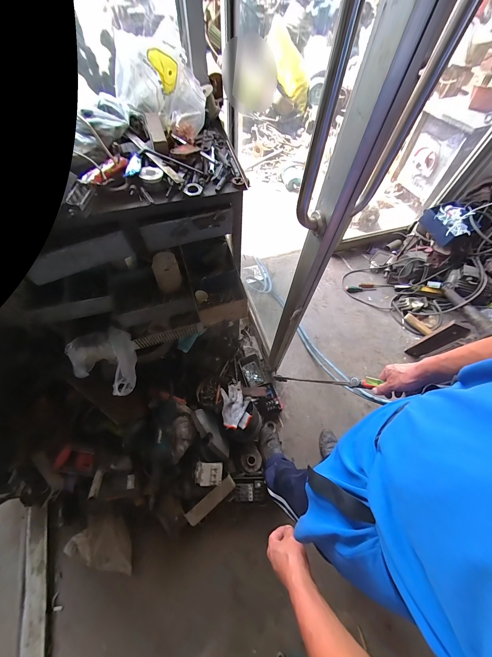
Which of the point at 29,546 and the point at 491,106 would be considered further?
the point at 491,106

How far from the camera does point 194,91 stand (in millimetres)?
538

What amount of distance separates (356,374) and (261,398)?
0.576m

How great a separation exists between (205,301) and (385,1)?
0.624 m

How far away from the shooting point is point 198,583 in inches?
39.53

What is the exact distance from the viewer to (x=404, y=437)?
12.30 inches

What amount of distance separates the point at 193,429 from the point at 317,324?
2.989 ft

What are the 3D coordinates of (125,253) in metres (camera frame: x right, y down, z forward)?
(-0.301, -0.187, 0.615)

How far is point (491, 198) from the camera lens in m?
1.542

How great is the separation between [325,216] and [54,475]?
45.18 inches

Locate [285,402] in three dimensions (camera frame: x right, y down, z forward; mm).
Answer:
(214, 399, 1323)

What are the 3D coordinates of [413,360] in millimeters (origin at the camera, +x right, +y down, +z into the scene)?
(946, 179, 1391)

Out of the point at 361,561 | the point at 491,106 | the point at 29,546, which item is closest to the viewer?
the point at 361,561

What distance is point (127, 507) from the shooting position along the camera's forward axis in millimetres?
1035

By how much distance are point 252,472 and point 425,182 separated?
2012 millimetres

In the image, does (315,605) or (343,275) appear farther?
(343,275)

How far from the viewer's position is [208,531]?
1.058m

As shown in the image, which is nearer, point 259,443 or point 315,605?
point 315,605

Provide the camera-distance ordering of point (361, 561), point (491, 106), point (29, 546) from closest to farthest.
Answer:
point (361, 561) < point (29, 546) < point (491, 106)

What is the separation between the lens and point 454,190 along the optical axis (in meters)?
1.434

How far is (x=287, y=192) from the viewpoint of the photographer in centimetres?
210.4

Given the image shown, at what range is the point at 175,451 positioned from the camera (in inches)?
39.53

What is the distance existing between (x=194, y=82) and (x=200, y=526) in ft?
4.867
